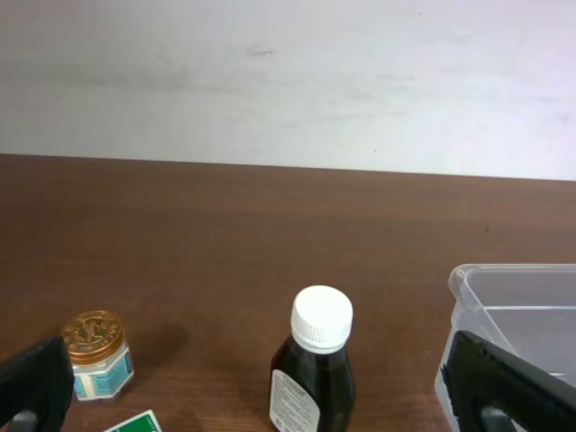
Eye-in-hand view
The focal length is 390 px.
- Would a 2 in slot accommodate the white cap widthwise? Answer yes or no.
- Yes.
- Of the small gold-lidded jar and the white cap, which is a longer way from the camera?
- The small gold-lidded jar.
